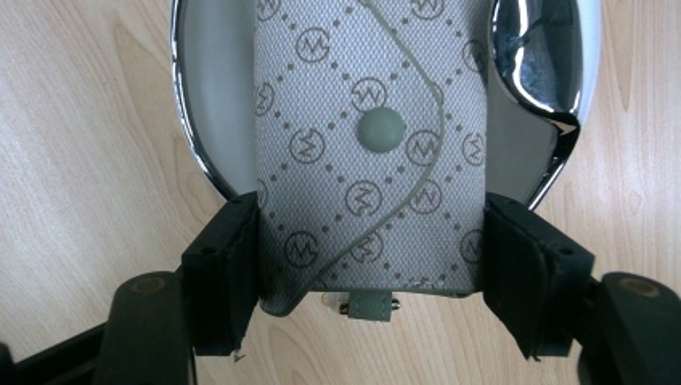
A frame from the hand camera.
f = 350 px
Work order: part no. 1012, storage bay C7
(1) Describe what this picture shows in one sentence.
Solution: Two black gripper fingers hold a grey, monogram-patterned pouch or wallet over a chrome-rimmed object on a light wood-grain surface.
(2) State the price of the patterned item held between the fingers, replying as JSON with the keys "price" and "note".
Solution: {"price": null, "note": "The price can't be told from the photo."}
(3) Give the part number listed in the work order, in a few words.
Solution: 1012
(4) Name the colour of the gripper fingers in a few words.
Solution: Black
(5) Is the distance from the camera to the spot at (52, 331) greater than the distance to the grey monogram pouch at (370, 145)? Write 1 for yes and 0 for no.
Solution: 1
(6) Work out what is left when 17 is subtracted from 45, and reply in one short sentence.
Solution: Subtracting 17 from 45 leaves 28.
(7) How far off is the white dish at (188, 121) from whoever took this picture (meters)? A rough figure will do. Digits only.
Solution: 0.11
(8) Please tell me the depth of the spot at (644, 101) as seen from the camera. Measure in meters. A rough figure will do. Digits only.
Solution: 0.24
